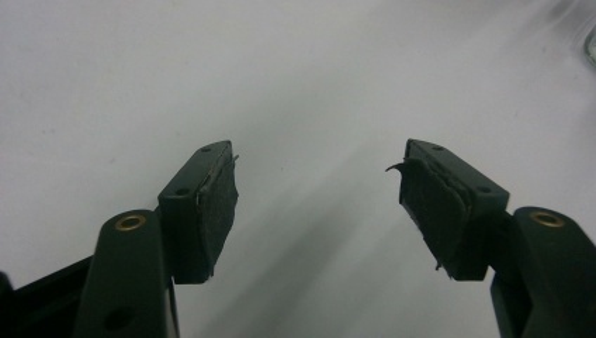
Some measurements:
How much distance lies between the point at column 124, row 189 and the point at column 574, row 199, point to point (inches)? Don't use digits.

eight inches

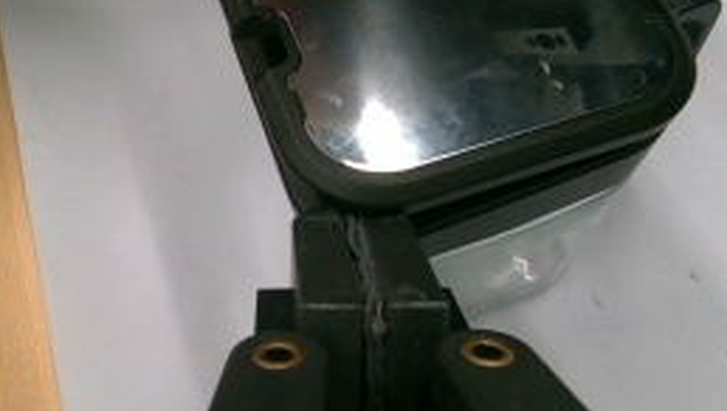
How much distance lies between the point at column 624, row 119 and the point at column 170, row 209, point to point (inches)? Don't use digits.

six inches

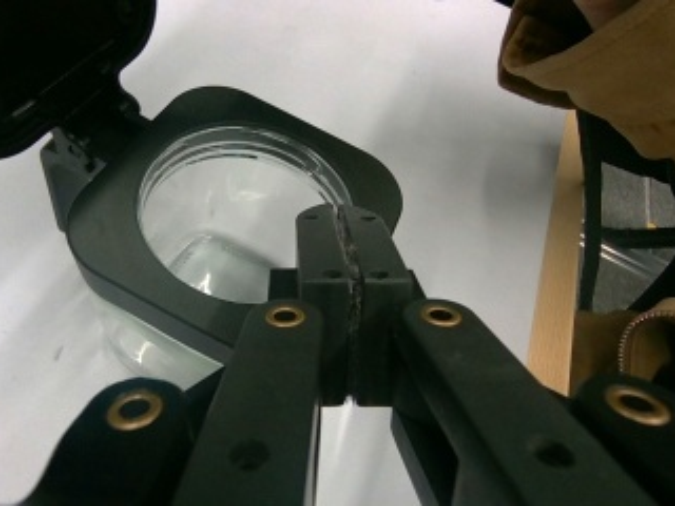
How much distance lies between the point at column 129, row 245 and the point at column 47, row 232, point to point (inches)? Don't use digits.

four inches

